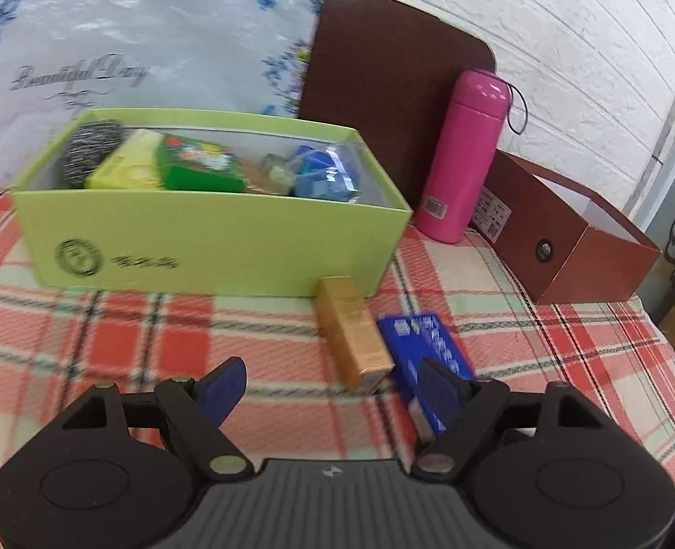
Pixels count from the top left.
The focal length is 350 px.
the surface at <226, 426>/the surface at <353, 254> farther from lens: The surface at <353, 254>.
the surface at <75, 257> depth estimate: 0.196 m.
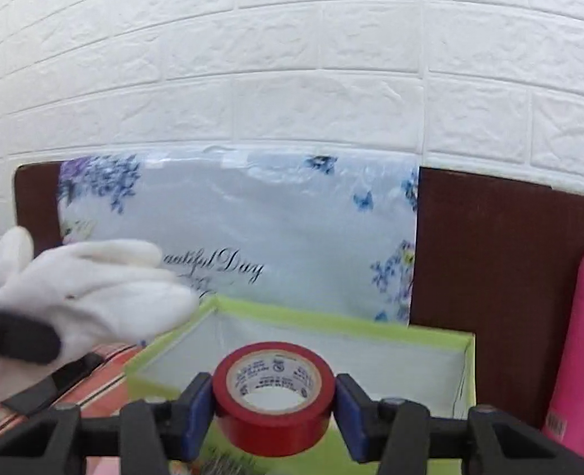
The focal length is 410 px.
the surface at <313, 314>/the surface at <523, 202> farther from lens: The surface at <313, 314>.
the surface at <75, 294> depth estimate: 0.161 m.
